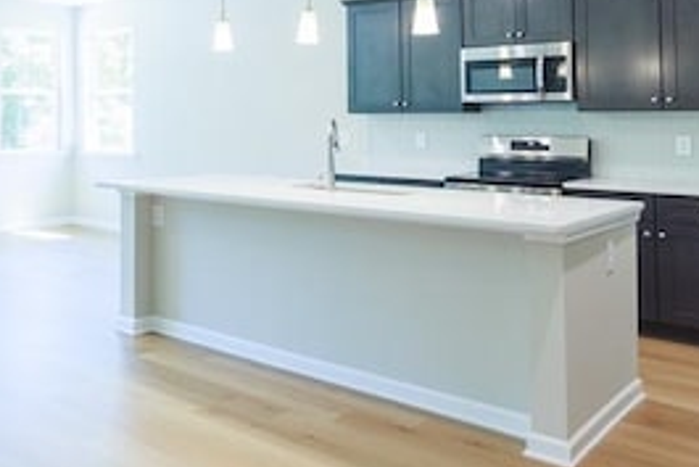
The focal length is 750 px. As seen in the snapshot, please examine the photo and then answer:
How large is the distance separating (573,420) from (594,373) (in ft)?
0.97

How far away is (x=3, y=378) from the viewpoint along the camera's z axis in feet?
11.5

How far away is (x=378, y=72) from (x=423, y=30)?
2602 mm

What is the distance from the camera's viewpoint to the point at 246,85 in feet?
24.3

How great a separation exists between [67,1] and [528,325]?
23.6ft

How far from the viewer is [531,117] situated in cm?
593

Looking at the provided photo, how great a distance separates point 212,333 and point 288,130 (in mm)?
3272

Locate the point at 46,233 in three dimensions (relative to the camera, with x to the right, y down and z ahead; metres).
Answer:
(-3.50, 0.01, 8.18)

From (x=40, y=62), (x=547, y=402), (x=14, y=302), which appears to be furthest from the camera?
(x=40, y=62)

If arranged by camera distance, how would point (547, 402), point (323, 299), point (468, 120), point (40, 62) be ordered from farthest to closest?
point (40, 62)
point (468, 120)
point (323, 299)
point (547, 402)

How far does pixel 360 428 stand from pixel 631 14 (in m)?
3.35

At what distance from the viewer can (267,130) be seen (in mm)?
7296

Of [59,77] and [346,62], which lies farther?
[59,77]

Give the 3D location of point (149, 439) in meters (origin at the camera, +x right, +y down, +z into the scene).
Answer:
(-0.82, 0.83, 2.97)

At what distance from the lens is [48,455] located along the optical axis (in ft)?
8.99

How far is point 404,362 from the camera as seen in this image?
362 cm

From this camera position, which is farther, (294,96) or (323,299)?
(294,96)

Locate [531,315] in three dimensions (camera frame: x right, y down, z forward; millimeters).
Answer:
(653, 309, 3169)

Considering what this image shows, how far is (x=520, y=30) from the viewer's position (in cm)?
554

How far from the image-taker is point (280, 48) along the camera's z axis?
7135 mm

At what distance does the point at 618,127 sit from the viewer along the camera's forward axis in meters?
5.64

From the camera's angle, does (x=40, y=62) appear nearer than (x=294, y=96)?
No

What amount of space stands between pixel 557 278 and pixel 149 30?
636 cm
